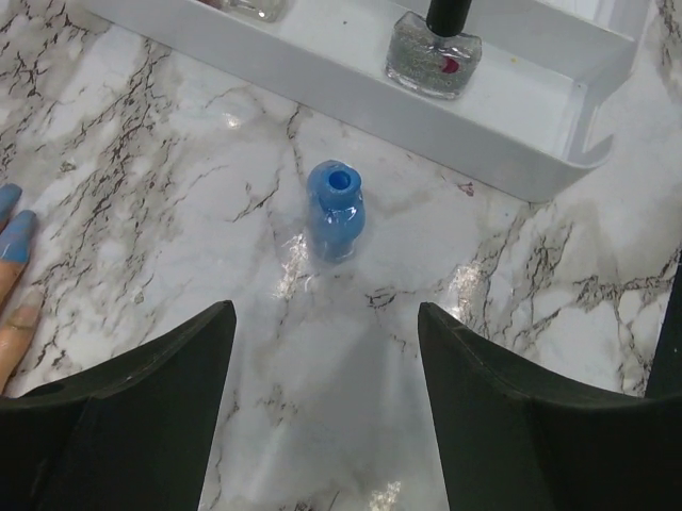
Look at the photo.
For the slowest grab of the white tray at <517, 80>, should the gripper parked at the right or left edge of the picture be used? left
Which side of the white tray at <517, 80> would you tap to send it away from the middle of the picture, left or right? left
